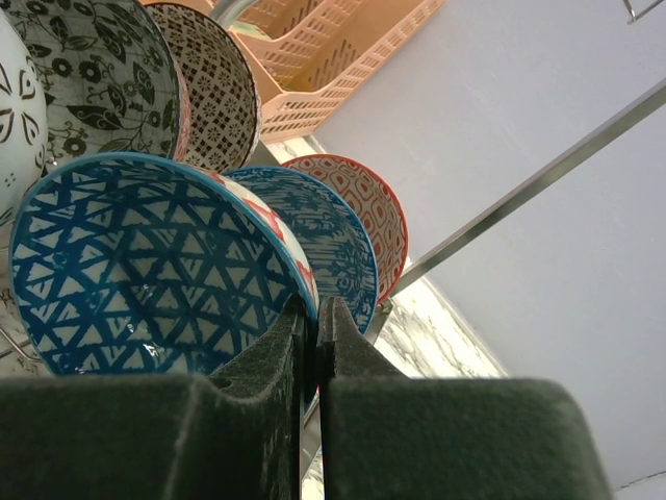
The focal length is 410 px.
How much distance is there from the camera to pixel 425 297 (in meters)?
0.630

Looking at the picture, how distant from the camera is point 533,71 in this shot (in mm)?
565

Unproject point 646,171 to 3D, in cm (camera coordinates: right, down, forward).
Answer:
(43.6, -11.3, 56.6)

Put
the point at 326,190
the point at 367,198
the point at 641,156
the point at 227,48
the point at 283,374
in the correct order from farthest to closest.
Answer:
1. the point at 641,156
2. the point at 367,198
3. the point at 227,48
4. the point at 326,190
5. the point at 283,374

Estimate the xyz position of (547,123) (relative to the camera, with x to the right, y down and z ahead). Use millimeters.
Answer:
(304, -184, 581)

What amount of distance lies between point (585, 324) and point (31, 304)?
2.408 feet

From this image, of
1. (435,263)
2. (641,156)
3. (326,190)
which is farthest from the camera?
(641,156)

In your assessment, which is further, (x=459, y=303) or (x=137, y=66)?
(x=459, y=303)

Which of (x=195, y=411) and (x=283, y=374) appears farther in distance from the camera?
(x=283, y=374)

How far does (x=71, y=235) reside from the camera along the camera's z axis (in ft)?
0.483

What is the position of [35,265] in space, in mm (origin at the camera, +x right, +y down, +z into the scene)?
(-106, 5, 143)

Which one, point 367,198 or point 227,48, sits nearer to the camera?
point 227,48

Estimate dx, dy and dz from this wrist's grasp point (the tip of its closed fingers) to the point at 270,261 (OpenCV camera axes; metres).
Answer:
(-0.019, -0.014, 0.011)

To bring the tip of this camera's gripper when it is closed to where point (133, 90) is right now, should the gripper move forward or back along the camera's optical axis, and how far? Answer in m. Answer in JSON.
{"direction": "forward", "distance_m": 0.070}

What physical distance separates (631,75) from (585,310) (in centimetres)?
34.8

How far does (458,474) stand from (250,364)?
61 mm

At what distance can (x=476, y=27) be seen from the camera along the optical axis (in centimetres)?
56.7

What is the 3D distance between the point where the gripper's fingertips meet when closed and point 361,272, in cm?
6.8

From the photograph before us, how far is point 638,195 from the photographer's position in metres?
0.578

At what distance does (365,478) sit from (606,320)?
2.488ft

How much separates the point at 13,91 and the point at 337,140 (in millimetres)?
583

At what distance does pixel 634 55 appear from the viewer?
1.731ft

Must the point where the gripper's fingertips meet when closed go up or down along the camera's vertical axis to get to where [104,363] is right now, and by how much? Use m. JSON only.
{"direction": "down", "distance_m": 0.026}

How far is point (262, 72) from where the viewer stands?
40.8 cm

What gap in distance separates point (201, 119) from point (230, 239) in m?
0.145

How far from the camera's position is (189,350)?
176mm

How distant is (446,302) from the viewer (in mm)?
706
